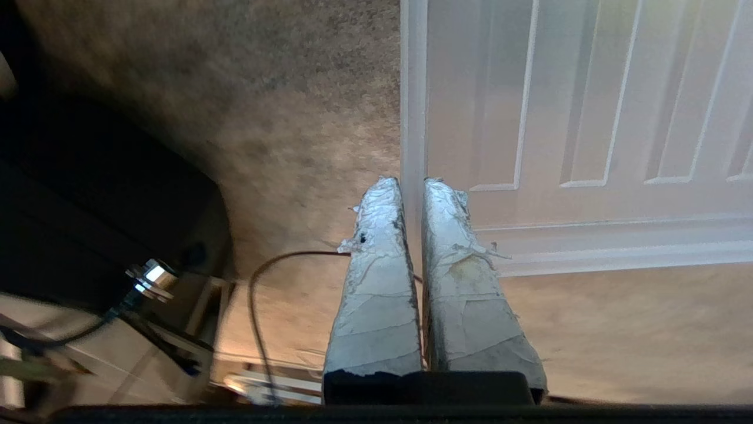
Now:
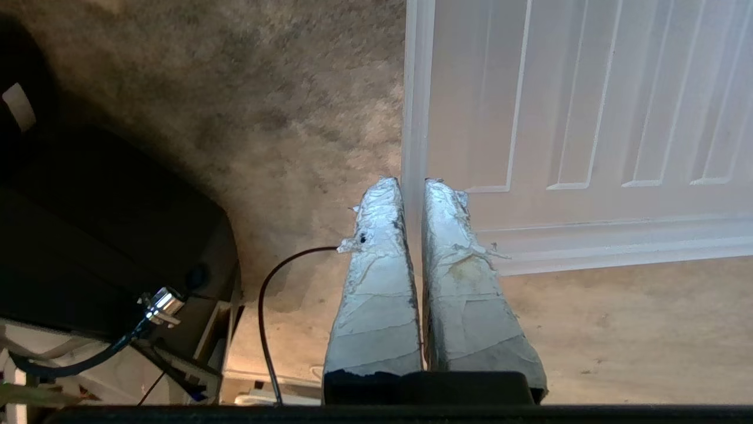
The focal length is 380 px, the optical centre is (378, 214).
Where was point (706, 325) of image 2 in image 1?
[639, 322]
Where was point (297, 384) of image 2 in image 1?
[287, 366]
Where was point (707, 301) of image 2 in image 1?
[637, 303]
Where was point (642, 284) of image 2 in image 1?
[581, 288]
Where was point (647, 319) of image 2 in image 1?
[590, 316]
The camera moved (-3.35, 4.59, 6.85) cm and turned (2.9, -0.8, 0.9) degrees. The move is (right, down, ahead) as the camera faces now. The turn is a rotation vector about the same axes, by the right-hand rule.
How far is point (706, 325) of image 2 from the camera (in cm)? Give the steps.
Same point in image 1: (639, 322)
Lens distortion: small
With the camera's turn undone = (639, 322) rotated by (-2.9, 0.8, -0.9) degrees = (653, 340)
Disparity in x = 653 - 706 = -53 px
Pixels from centre = 653 - 378 = 275 px
Depth = (focal length * move right - pixels from centre * move ahead) / disparity = (380 * (-3.35) - 275 * 6.85) / (-53) = (-1273 - 1883.75) / (-53) = -3156.75 / (-53) = 59.6 cm
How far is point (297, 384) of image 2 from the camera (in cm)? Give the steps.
Same point in image 1: (287, 366)
Lens distortion: small
With the camera's turn undone = (287, 366) rotated by (-2.9, 0.8, -0.9) degrees = (293, 390)
Disparity in y = 390 - 384 = 6 px, too small to triangulate
Depth by eye ≈ 104.1 cm
